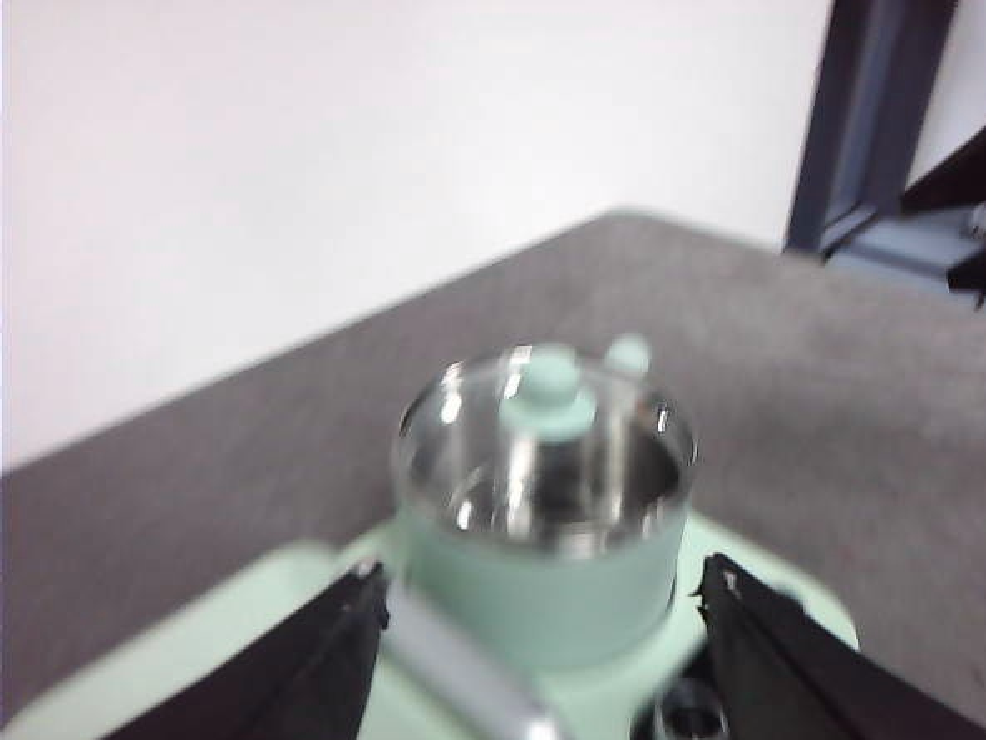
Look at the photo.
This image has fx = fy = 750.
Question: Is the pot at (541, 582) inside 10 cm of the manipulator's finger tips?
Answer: No.

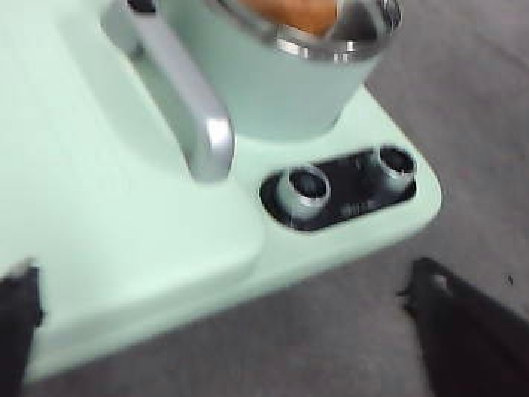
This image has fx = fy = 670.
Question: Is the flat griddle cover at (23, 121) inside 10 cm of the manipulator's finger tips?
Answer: No.

